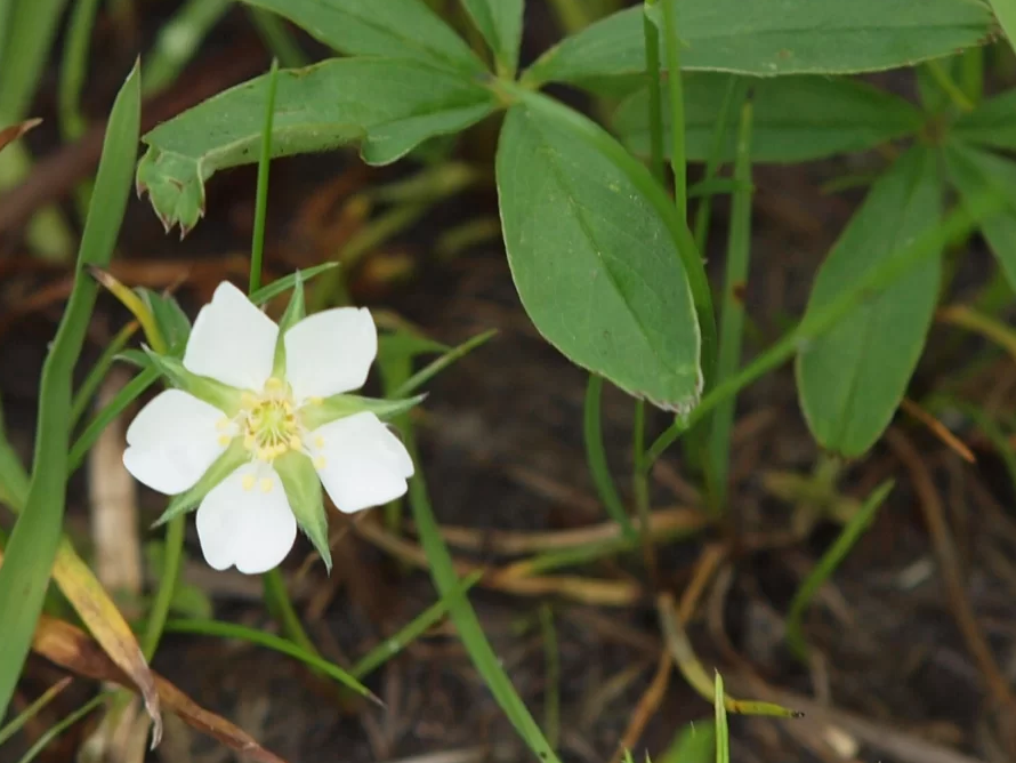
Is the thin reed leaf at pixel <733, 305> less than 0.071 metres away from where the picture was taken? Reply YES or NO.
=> NO.
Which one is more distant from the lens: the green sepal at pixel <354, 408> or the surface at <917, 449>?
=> It's the surface at <917, 449>.
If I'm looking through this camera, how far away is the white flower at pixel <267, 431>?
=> 0.140 metres or so.
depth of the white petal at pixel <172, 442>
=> The camera is 0.139 metres from the white petal at pixel <172, 442>.
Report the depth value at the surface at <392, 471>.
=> It's 0.137 metres away.
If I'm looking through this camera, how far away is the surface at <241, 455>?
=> About 0.140 metres from the camera.
